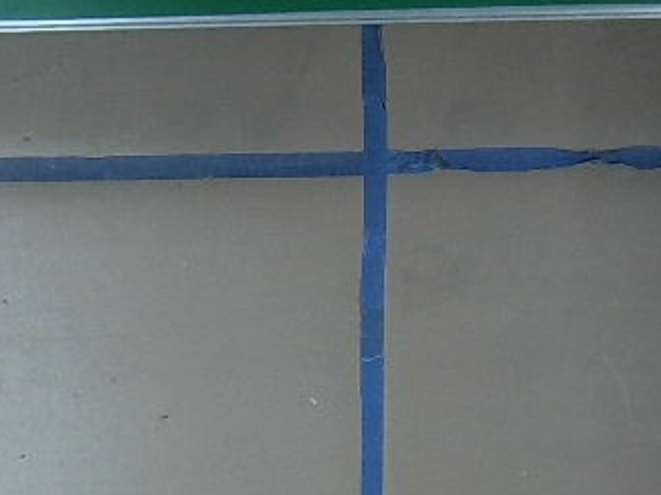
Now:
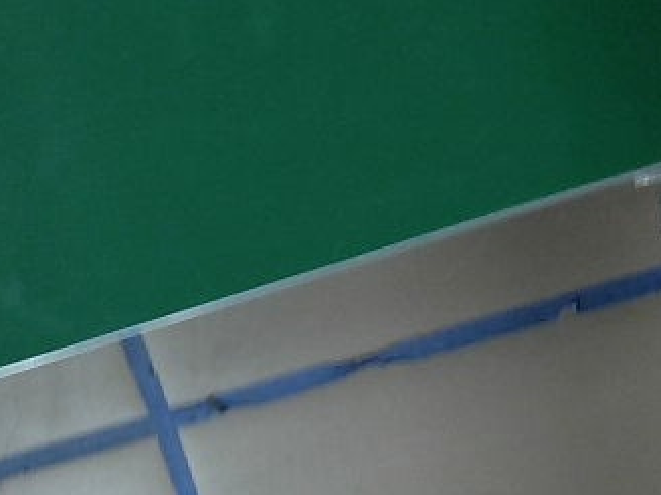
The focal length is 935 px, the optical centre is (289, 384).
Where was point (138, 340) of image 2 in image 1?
[380, 67]
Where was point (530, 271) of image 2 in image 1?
out of view
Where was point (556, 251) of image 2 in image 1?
out of view
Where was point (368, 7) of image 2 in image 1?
out of view
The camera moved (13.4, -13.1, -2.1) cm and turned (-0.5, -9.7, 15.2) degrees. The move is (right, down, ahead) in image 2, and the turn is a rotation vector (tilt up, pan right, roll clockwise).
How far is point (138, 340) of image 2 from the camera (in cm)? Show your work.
Same point in image 1: (380, 67)
Lens distortion: small
With the camera's turn undone = (380, 67) rotated by (0.5, 9.7, -15.2) degrees = (451, 16)
Parallax in y = 16 - 340 = -324 px
Pixels from centre = 16 - 384 = -368 px
Depth = (focal length * move down - pixels from centre * move ahead) / parallax = (935 * (-13.1) - (-368) * (-2.1)) / (-324) = (-12248.5 - 772.8) / (-324) = -13021.3 / (-324) = 40.2 cm
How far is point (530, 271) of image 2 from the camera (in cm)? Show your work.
Same point in image 1: out of view, so can't triangulate
Depth by eye ≈ 38.0 cm
